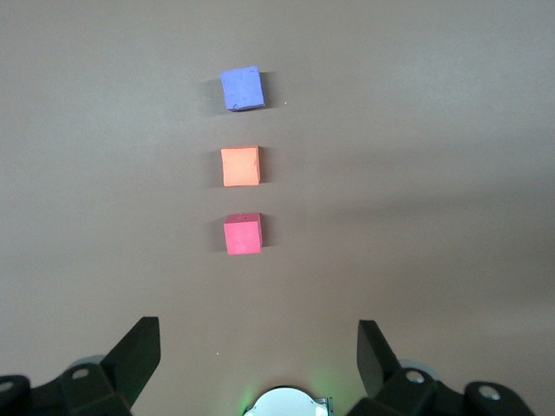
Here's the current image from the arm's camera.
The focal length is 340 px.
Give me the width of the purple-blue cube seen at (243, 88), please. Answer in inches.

2.5 in

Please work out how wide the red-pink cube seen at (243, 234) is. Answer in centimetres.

6.5 cm

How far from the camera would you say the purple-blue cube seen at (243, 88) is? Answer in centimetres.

53.5 cm

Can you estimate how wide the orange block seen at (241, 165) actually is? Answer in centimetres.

6.1 cm

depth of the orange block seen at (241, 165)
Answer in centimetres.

56.3 cm

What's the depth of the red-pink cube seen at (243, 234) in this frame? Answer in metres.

0.595 m

